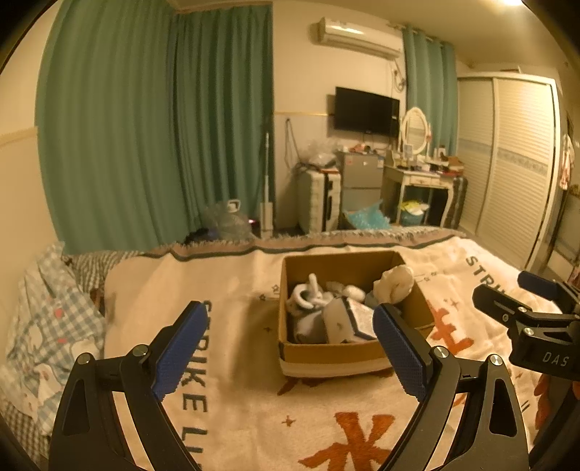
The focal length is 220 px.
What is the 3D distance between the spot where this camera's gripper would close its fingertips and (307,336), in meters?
0.226

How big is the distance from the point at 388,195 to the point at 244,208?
1.480 metres

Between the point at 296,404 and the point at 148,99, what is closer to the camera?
the point at 296,404

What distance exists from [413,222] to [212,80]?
2380 mm

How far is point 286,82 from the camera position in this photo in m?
1.674

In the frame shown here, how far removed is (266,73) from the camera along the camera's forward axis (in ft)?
5.375

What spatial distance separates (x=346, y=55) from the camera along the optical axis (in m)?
1.562

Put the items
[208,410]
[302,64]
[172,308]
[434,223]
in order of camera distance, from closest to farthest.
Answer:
1. [208,410]
2. [172,308]
3. [302,64]
4. [434,223]

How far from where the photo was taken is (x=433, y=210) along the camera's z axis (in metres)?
2.204

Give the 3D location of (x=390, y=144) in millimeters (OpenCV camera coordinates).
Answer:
(1092, -1049, 2029)

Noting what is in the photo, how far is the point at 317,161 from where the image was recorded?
1746 mm

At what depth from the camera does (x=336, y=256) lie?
398 millimetres

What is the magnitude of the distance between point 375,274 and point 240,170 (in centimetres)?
190.2

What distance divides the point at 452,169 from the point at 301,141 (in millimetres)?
1654

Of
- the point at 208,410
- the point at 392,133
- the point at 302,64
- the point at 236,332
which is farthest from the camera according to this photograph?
the point at 392,133

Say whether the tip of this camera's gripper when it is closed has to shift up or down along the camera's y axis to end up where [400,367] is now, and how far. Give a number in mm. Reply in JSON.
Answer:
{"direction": "down", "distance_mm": 21}

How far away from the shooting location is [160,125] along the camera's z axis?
4.545 ft

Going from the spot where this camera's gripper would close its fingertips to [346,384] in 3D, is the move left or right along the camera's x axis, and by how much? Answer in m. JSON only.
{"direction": "right", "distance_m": 0.091}

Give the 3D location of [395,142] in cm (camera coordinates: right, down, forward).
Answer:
(114.5, -106.7, 200.1)

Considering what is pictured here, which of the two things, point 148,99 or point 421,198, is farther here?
point 421,198

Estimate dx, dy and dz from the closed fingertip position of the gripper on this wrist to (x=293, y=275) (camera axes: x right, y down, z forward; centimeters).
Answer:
(1.1, 2.5, 28.3)

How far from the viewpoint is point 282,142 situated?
6.370ft

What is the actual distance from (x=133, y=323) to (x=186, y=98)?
2.050 metres

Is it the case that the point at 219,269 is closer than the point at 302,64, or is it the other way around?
the point at 219,269

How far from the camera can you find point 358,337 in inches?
9.99

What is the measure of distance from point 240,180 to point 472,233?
2700 millimetres

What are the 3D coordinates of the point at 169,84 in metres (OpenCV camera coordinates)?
(-1.041, -1.399, 1.394)
